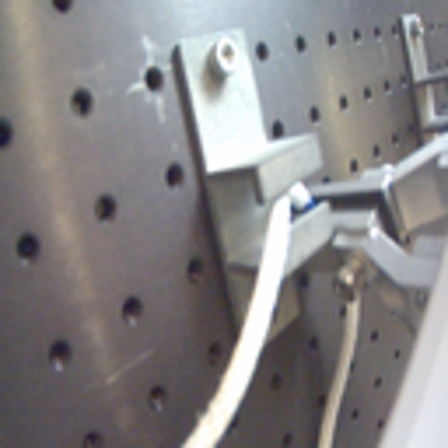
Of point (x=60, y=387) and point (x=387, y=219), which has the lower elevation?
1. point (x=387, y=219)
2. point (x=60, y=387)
2
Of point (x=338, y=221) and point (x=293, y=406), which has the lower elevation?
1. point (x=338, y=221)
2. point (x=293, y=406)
2
